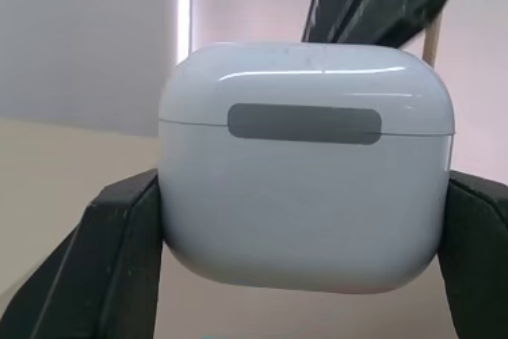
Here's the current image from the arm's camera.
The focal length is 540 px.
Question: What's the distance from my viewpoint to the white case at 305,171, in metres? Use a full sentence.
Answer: The white case at 305,171 lies at roughly 0.087 m from the camera.

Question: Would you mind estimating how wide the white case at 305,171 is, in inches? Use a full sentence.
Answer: The width across the white case at 305,171 works out to 1.9 in.

